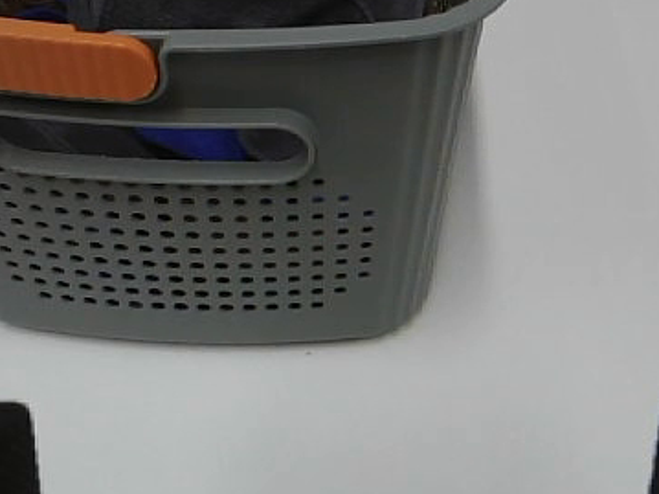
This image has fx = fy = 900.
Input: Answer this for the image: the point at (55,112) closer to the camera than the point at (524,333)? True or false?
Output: True
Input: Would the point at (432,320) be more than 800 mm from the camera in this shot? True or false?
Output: False
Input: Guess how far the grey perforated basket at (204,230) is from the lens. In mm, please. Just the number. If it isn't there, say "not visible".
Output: 364
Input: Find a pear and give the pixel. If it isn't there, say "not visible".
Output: not visible
